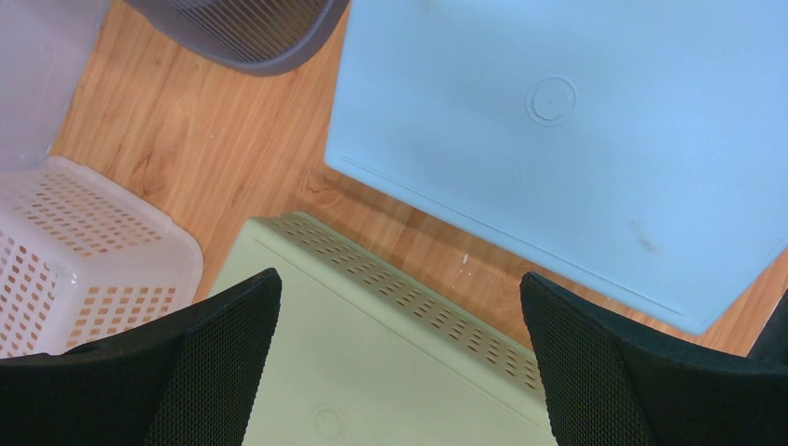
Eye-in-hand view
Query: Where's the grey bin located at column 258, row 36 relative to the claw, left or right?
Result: left
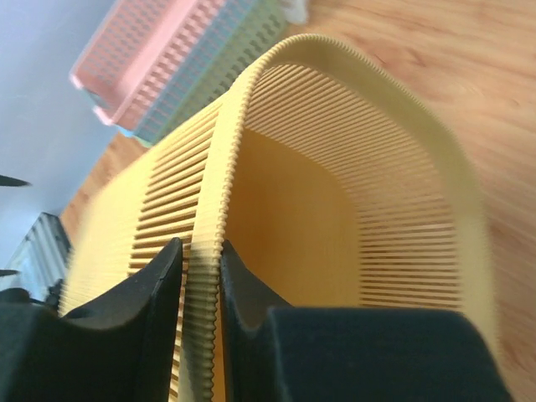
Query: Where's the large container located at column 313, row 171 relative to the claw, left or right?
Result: right
